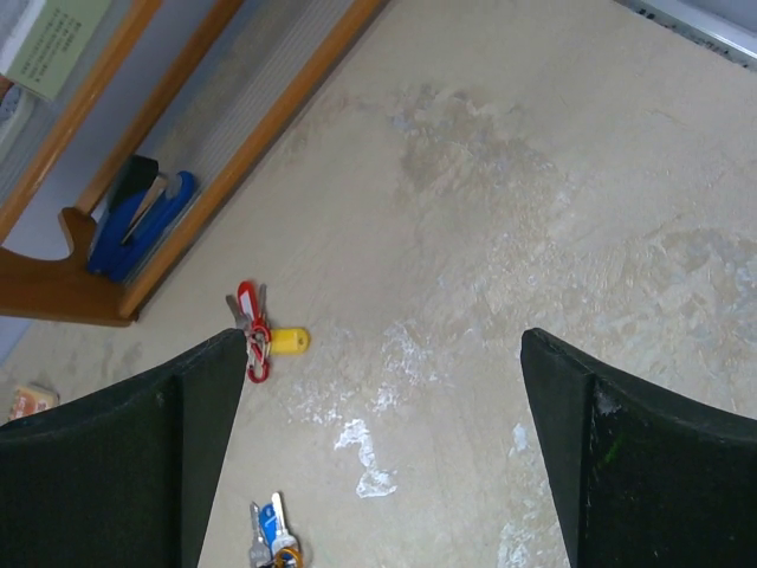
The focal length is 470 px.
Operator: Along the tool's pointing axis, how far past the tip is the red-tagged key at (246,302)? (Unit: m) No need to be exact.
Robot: 0.18 metres.
